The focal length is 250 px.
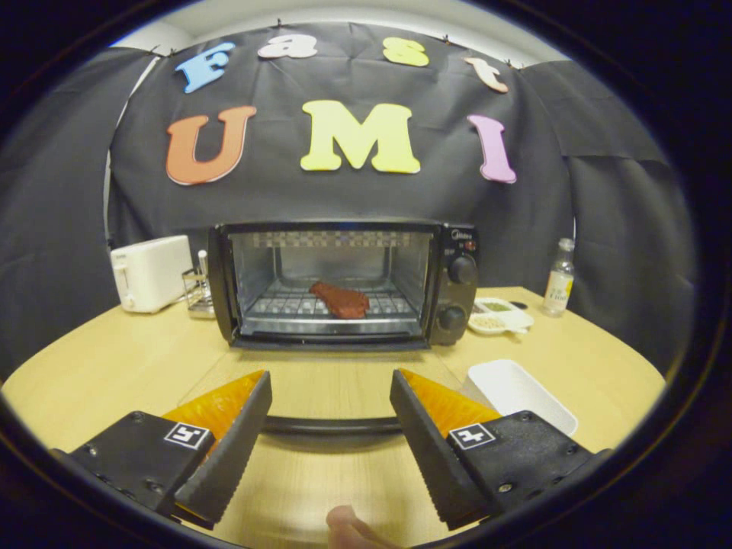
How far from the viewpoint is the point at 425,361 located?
30.6 cm

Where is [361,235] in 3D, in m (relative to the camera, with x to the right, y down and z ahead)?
(-0.005, -0.053, 0.292)

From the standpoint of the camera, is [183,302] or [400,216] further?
[400,216]

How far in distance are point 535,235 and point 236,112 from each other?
3.717 ft

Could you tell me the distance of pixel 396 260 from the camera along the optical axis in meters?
0.466

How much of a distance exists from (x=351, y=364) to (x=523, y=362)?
259 mm

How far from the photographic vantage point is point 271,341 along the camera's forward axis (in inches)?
11.51

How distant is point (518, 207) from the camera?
0.713m

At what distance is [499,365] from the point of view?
218 mm

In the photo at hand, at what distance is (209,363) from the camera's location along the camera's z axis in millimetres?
260

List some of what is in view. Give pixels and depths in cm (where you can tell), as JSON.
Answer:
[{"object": "white toaster", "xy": [149, 272], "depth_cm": 36.2}, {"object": "white divided dish", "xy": [500, 315], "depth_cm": 42.8}, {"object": "empty white tray", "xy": [518, 393], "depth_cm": 19.3}, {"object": "small wire rack", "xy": [197, 292]}, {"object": "black toaster oven", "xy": [343, 284]}, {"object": "clear bottle", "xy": [559, 277]}]

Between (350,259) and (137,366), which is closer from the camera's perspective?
(137,366)

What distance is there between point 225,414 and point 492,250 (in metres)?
0.838

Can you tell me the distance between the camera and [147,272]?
1.170 feet

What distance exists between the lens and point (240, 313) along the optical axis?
29.1 cm

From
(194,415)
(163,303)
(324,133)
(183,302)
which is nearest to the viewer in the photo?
(194,415)

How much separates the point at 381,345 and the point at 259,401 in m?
0.216

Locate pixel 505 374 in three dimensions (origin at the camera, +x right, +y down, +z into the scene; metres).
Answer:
(0.158, 0.123, 0.216)
